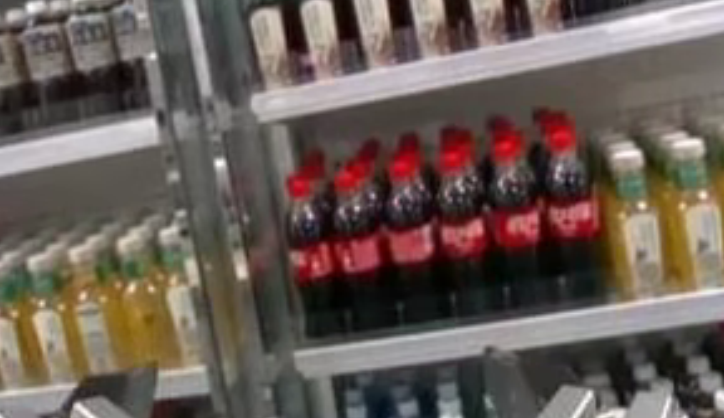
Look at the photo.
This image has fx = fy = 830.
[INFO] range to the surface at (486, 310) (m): 1.13
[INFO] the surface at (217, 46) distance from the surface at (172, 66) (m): 0.08
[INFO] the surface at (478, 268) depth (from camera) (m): 1.11
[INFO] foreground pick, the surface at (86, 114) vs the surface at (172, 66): surface at (172, 66)
